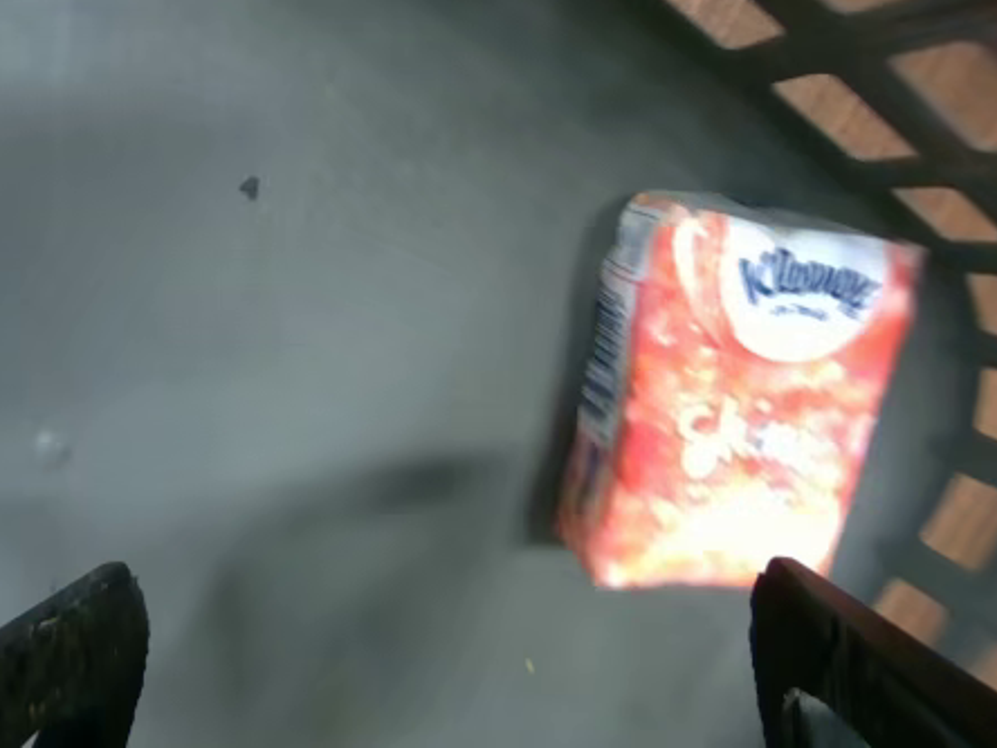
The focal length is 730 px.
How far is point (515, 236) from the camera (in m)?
0.139
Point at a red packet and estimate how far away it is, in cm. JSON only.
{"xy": [753, 306], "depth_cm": 12.8}
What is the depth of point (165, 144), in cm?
11.8
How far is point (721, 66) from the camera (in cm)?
13.1
